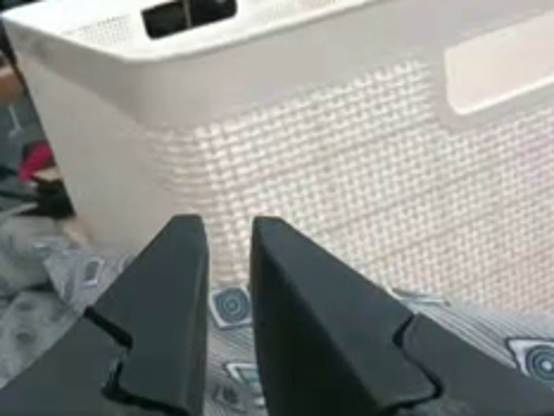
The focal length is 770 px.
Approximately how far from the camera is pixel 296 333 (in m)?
0.086

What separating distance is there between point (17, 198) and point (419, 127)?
53.8cm

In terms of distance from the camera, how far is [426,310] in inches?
9.83

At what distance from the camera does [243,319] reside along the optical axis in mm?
266

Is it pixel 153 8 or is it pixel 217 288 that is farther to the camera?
pixel 153 8

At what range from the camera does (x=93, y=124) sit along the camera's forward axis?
342mm

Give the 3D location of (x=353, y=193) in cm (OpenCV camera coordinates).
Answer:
(2.6, -0.6, 27.9)

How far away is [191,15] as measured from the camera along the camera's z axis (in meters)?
0.605

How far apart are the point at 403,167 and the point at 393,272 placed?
0.041 metres

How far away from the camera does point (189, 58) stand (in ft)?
0.778

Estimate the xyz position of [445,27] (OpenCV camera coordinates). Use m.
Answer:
(0.057, -0.063, 0.272)

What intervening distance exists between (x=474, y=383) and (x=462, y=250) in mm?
251

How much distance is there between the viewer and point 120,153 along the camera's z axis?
0.317 metres

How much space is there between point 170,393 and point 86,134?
0.323m

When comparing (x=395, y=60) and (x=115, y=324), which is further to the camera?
(x=395, y=60)

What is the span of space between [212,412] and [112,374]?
0.679 ft

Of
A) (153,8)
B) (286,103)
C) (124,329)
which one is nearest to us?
(124,329)

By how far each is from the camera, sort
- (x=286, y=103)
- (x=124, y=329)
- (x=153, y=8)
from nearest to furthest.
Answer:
(x=124, y=329)
(x=286, y=103)
(x=153, y=8)

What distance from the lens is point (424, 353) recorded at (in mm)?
72

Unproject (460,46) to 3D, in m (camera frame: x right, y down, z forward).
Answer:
(0.065, -0.058, 0.283)

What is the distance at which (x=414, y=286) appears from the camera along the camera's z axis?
30.6 cm

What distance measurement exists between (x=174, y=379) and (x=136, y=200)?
26.6 cm
